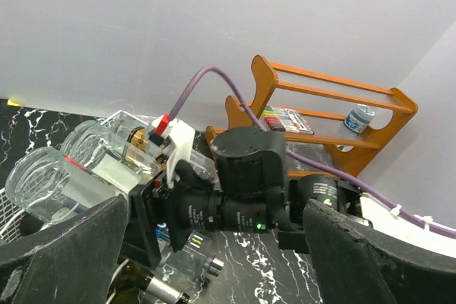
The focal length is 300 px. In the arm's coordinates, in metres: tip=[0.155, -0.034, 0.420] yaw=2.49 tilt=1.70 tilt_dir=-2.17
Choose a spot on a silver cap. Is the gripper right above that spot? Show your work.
Silver cap: at (216, 264)
Going straight down, the gripper lands: below the picture
Gap right in the picture ≈ 0.132 m
Gap up in the picture ≈ 0.180 m
Picture right, in the arm's axes = (cos(yaw), sin(yaw)) = (cos(2.49), sin(2.49)) = (-0.795, 0.606)
Picture up, in the arm's axes = (-sin(yaw), cos(yaw)) = (-0.606, -0.795)
Move = gap right × picture right + gap up × picture up = 0.132 × (-0.795, 0.606) + 0.180 × (-0.606, -0.795) = (-0.214, -0.063) m
Target = tip + move = (0.155, -0.034) + (-0.214, -0.063) = (-0.059, -0.097) m
Distance to move = √((-0.214)² + (-0.063)²) = 0.223 m
Lined up (within 0.02 m)? 0.223 ≥ 0.02, so no
